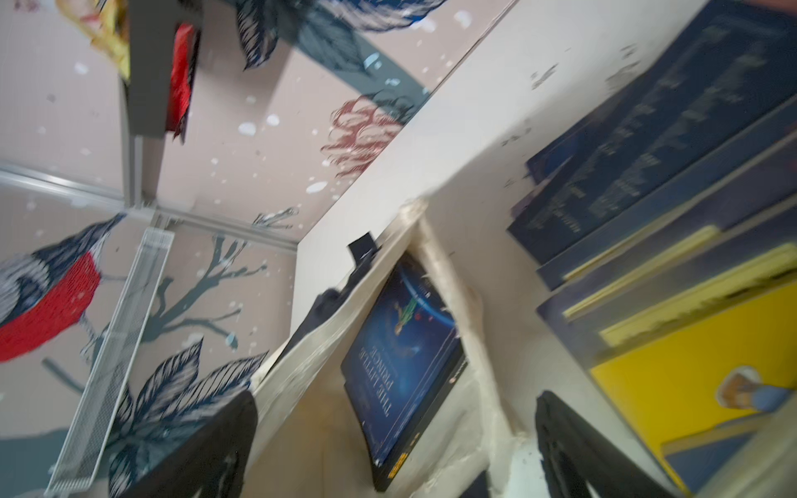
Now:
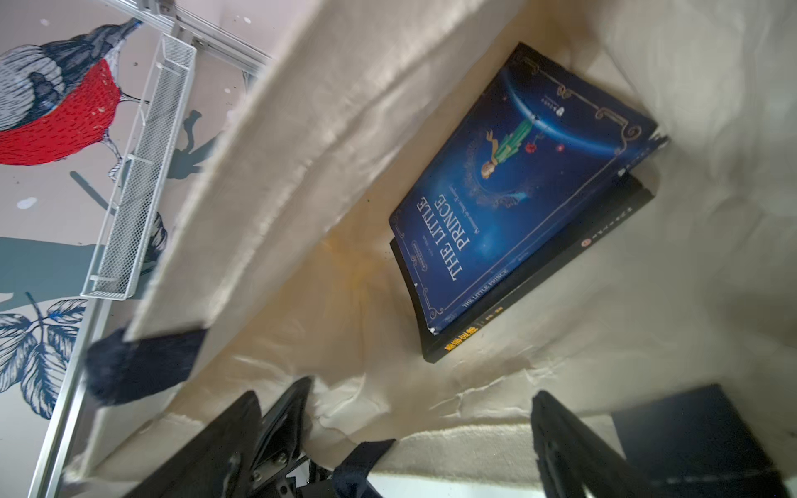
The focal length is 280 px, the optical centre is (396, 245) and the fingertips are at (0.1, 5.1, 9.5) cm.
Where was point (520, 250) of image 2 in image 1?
[420, 389]
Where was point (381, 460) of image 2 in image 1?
out of view
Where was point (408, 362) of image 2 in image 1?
[362, 497]
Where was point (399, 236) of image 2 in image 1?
[349, 381]
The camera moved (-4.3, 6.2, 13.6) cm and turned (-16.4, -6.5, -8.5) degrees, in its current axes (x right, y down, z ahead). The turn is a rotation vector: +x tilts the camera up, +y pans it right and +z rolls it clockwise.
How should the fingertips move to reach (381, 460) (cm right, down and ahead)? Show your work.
Match in image 1: out of view, so can't triangulate
Estimated depth ~ 19.4 cm
Right of the camera ~ -1.0 cm
Down from the camera ~ 13.9 cm
From the fingertips = (right, down, depth) - fingertips = (-1.0, 13.9, 19.4) - (0.1, 5.1, 9.5) = (-1.1, 8.8, 9.9) cm
Between the fingers? no
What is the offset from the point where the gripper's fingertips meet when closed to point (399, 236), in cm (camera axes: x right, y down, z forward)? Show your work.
Match in image 1: (349, 381)
Lens distortion: small, but non-square pixels can throw off triangulation
Estimated depth ~ 33.2 cm
Right of the camera = (x - centre x) * depth / focal length = (399 - 396) * 33.2 / 280 = 0.4 cm
Down from the camera = (y - centre y) * depth / focal length = (236 - 245) * 33.2 / 280 = -1.1 cm
From the fingertips = (right, down, depth) - fingertips = (0.4, -1.1, 33.2) - (0.1, 5.1, 9.5) = (0.3, -6.2, 23.7) cm
Between the fingers? no
